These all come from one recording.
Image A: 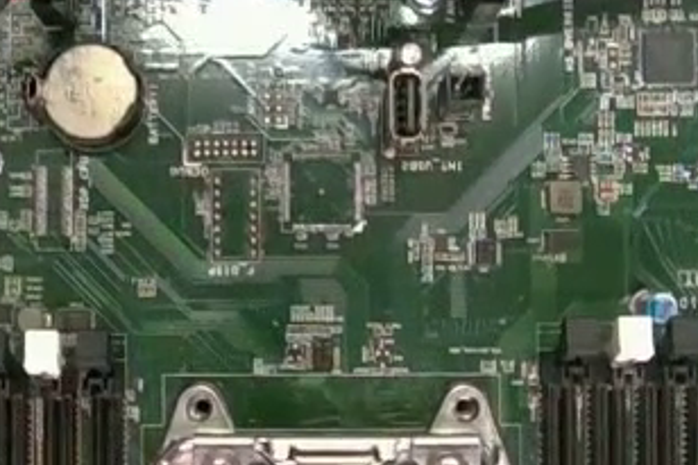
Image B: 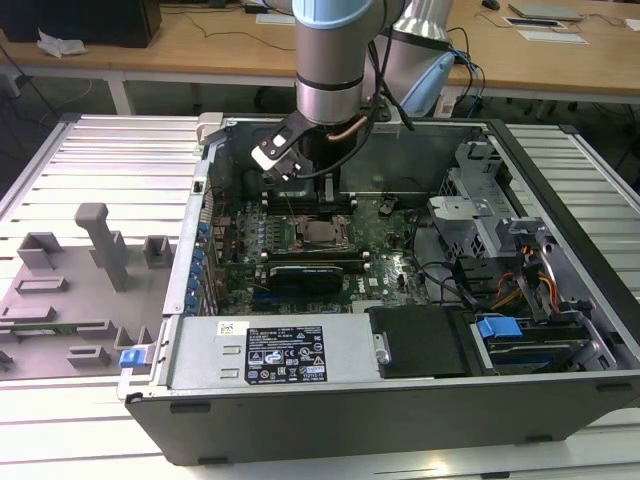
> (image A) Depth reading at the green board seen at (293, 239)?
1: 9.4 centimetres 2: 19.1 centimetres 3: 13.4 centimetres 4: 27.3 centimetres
2: 19.1 centimetres
